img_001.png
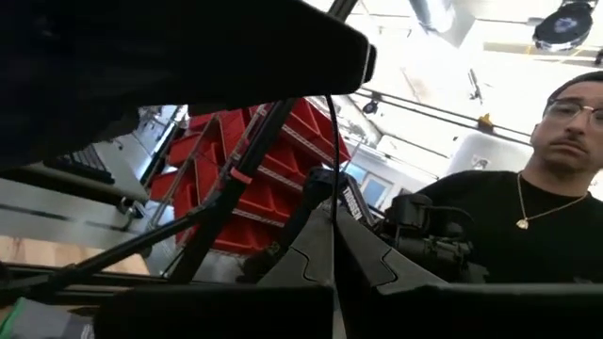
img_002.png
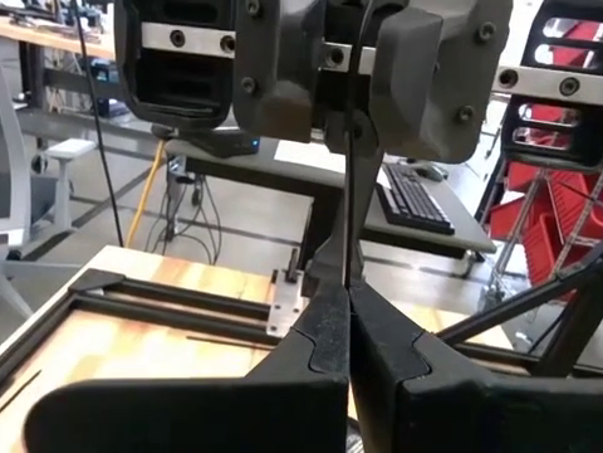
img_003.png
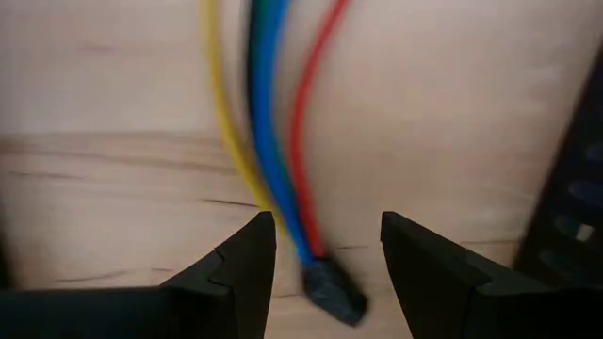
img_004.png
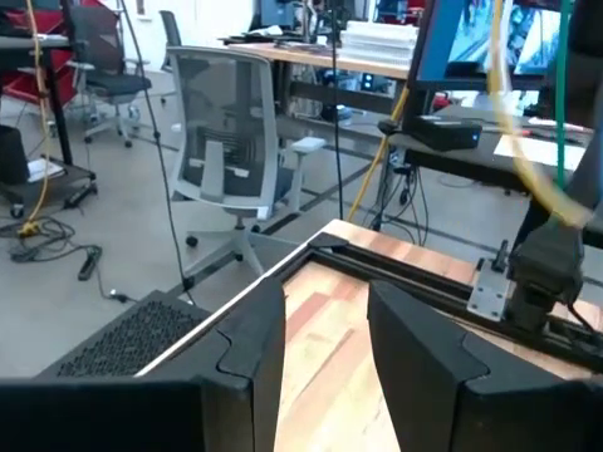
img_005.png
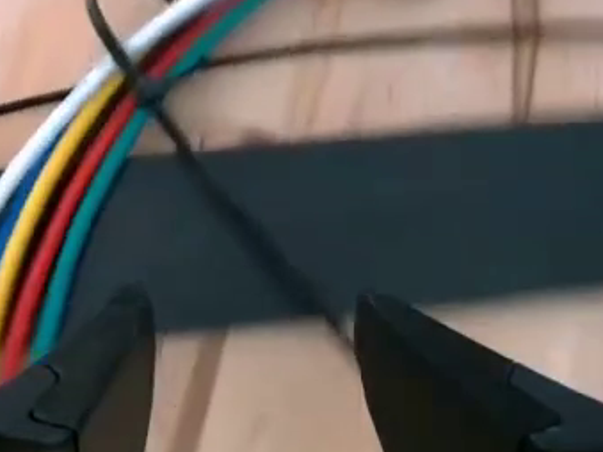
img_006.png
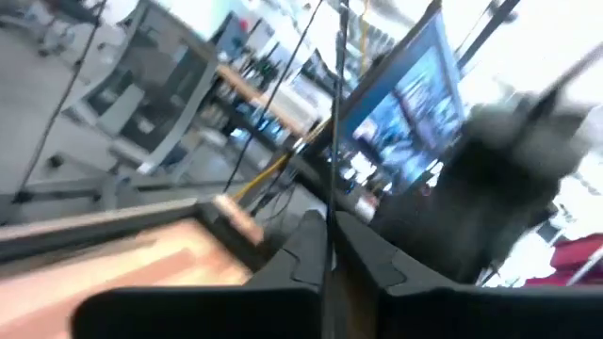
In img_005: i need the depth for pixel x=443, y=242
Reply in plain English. 0.168 m, roughly.
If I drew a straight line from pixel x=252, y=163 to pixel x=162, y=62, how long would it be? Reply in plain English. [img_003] Looks like 0.054 m.
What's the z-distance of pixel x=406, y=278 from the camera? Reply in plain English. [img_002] Its depth is about 2.662 m.
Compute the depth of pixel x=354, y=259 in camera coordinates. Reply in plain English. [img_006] Pixel x=354, y=259 sits about 0.075 m away.
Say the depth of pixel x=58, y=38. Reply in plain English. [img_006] It's 3.056 m away.
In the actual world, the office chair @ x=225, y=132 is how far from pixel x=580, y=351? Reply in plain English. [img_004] Just about 1.464 m.
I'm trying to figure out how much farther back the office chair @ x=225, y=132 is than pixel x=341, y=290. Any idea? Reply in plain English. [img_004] It's 1.025 m deeper.
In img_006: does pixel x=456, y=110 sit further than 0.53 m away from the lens yes
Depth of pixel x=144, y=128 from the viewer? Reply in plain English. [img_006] About 1.416 m from the camera.
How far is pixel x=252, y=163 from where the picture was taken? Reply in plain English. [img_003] It's roughly 0.135 m from the lens.
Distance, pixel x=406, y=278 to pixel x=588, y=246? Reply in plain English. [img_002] Approximately 1.081 m.
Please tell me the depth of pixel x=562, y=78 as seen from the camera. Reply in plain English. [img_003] Maybe 0.131 m.
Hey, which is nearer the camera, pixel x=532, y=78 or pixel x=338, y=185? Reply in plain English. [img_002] The nearer one is pixel x=532, y=78.
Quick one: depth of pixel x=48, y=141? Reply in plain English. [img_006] Around 1.803 m.
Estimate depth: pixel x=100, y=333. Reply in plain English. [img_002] Somewhere near 0.575 m.
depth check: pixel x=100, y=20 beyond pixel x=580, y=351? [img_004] yes
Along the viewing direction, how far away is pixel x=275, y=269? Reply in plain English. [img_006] Looks like 0.064 m.
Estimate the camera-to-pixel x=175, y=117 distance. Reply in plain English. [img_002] Pixel x=175, y=117 sits about 0.168 m away.
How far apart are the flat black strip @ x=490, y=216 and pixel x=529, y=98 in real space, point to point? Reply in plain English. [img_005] The distance is about 0.041 m.
